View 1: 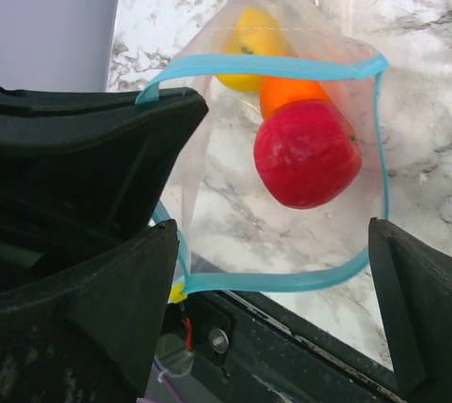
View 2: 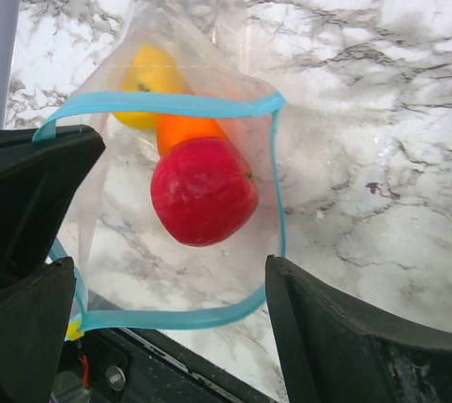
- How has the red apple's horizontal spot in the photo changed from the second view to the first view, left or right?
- Right.
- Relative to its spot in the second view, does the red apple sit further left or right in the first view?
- Right.
